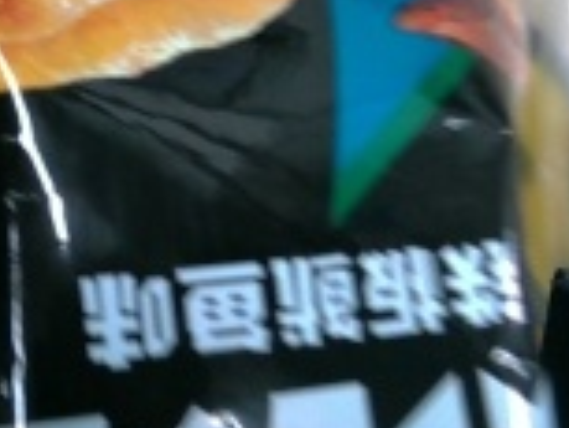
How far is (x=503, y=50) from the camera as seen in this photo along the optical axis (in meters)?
0.082

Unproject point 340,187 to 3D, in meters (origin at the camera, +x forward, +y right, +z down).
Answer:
(0.064, 0.004, -0.002)

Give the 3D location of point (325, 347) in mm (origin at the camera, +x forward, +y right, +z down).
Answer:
(60, 3, 10)

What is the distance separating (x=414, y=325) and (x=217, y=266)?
16 millimetres

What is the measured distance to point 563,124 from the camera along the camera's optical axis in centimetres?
16.5

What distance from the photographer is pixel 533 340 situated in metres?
0.067

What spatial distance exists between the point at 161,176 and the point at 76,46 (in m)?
0.013

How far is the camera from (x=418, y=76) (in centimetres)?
7.2

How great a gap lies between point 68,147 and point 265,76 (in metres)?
0.017

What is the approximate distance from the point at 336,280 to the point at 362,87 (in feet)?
0.057

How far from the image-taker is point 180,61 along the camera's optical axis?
0.211 ft

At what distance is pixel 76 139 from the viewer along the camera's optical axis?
5.9cm

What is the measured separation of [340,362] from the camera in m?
0.060

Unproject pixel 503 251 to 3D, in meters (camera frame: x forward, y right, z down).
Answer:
(0.068, 0.017, 0.003)

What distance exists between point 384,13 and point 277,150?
0.020m

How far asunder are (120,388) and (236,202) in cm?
1.6

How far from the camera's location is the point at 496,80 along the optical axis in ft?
0.252

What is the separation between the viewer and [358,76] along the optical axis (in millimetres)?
70
